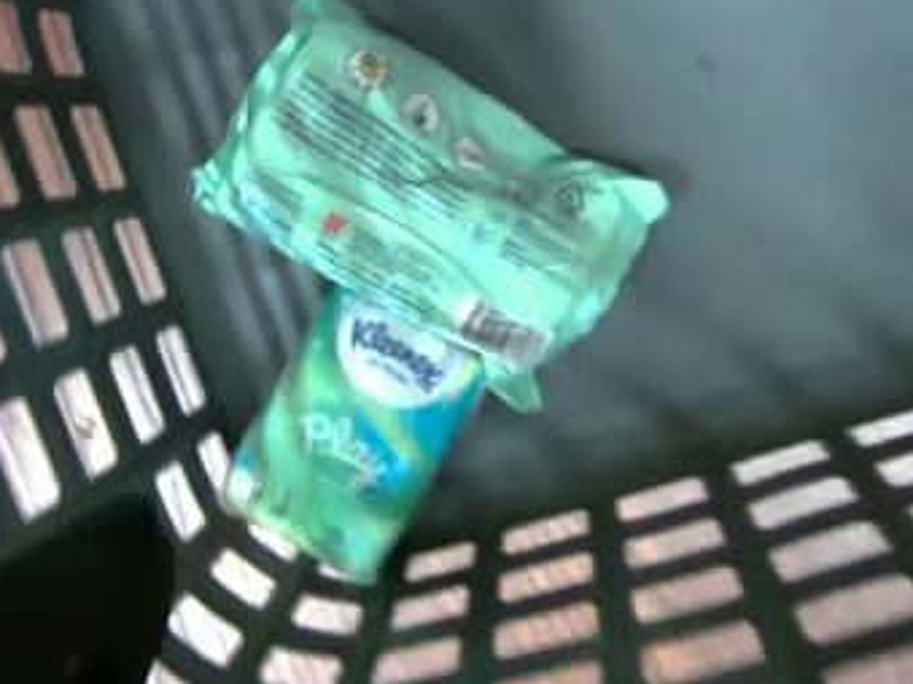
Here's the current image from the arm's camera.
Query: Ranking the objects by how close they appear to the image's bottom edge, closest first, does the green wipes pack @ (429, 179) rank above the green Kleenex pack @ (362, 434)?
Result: no
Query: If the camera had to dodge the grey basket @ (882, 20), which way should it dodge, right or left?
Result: left
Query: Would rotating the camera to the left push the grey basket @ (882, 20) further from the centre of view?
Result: yes
